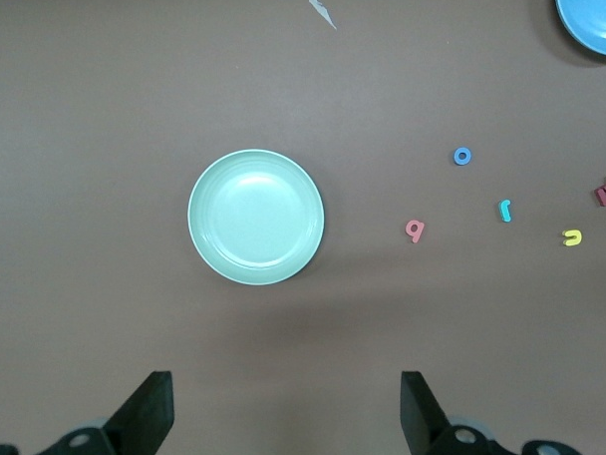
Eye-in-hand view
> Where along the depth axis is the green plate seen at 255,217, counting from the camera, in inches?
approximately 22.9 inches
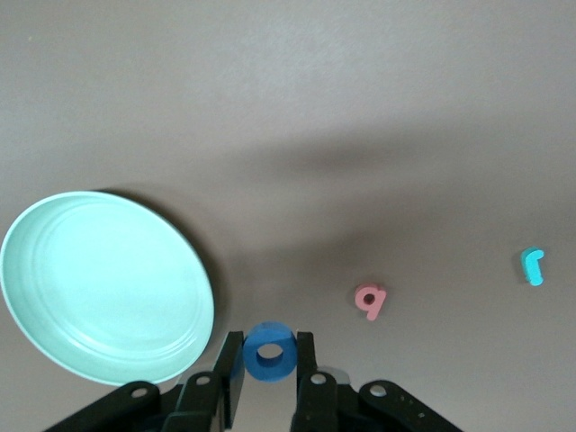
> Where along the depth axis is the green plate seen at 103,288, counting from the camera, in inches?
approximately 13.1 inches
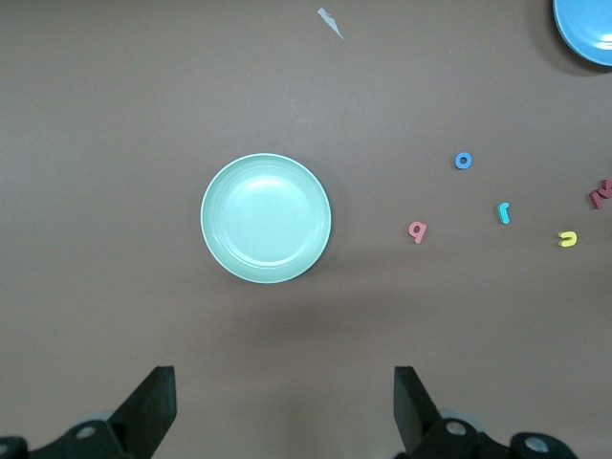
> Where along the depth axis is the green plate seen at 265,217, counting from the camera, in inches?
approximately 22.9 inches
